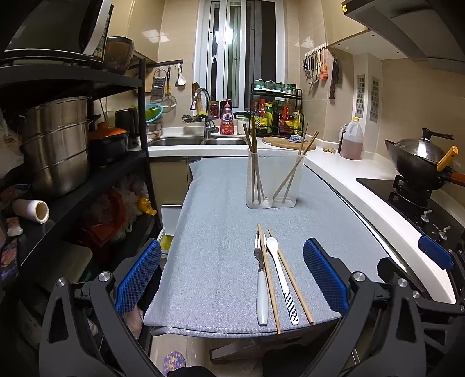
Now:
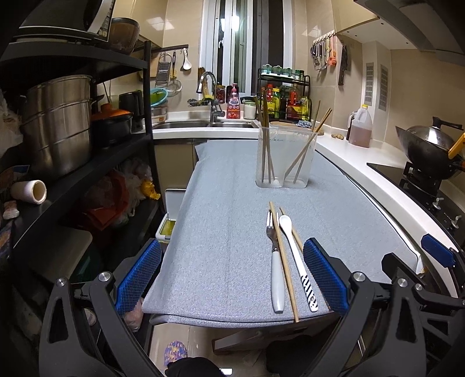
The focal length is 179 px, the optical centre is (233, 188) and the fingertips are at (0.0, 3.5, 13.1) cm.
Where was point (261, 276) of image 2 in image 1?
[248, 294]
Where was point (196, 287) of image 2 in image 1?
[191, 304]
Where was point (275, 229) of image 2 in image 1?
[262, 250]
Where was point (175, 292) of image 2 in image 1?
[172, 307]
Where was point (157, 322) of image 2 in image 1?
[157, 333]
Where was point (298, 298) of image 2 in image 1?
[281, 313]
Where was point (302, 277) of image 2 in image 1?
[285, 294]
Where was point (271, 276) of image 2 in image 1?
[257, 293]
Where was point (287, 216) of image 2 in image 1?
[273, 238]
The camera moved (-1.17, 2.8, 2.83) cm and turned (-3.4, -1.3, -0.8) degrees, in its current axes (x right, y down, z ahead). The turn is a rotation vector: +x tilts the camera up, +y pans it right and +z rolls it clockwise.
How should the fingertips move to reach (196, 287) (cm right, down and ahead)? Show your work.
Match in image 1: (191, 304)
Lens distortion: too large to triangulate
Depth by eye: about 20.1 cm
Right of the camera: about -4.7 cm
Down from the camera: about 12.7 cm
Offset = (right, down, depth) - fingertips = (-4.7, 12.7, 20.1) - (0.0, 3.5, 13.1) = (-4.7, 9.2, 7.0) cm
Would closing now pinch that exact spot? no
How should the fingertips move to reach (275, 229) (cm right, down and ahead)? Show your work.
Match in image 1: (262, 250)
Lens distortion: small
Without the rotation = (262, 250) rotated by (3.4, 1.3, 0.8) degrees = (265, 239)
Shift in x = 265 - 275 = -10 px
Pixels from centre = 265 - 233 = 32 px
Depth = (focal length * move right - pixels from centre * move ahead) / shift = (179 * (-1.17) - 32 * 2.83) / (-10) = (-209.43 - 90.56) / (-10) = -299.99 / (-10) = 30.0 cm
Right of the camera: about 7.4 cm
Down from the camera: about 7.1 cm
Offset = (right, down, depth) - fingertips = (7.4, 7.1, 30.0) - (0.0, 3.5, 13.1) = (7.4, 3.6, 16.9) cm
Would closing now pinch that exact spot? no
